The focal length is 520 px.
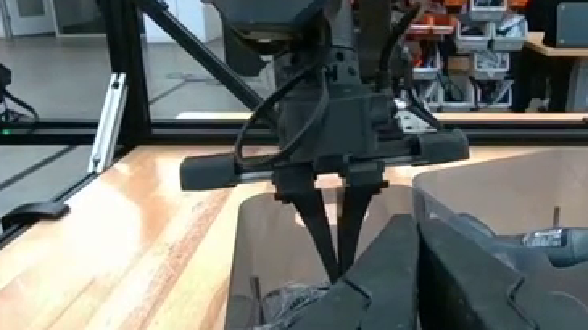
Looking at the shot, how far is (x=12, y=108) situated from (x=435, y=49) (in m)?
1.813

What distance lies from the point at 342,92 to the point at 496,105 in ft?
7.389

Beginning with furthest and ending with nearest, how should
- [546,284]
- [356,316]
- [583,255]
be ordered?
[583,255] > [546,284] > [356,316]

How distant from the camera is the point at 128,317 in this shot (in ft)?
1.330

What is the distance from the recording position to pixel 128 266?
478 millimetres

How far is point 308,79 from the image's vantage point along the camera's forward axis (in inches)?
11.73

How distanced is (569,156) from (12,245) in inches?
20.91

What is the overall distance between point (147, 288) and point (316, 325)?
0.402 metres

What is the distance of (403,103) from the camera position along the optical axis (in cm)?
78.1

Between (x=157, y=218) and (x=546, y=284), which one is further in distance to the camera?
(x=157, y=218)

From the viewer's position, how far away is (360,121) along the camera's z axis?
0.962ft

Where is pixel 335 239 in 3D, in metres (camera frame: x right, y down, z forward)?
(0.030, 0.050, 0.358)

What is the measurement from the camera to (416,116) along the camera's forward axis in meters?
0.765

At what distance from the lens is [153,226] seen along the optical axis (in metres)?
0.548

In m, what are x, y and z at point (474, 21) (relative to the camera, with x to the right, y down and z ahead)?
(0.791, -0.628, 2.193)

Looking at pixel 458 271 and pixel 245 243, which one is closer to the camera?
pixel 458 271

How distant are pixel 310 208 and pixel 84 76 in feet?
12.583

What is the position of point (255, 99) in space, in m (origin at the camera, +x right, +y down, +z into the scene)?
(-0.054, -0.097, 0.777)

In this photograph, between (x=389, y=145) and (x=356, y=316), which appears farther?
(x=389, y=145)

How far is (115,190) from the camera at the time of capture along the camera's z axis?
2.108ft

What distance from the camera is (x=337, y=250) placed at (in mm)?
360

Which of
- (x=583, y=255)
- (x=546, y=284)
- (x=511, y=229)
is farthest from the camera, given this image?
(x=511, y=229)

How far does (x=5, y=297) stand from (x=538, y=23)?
2.310m
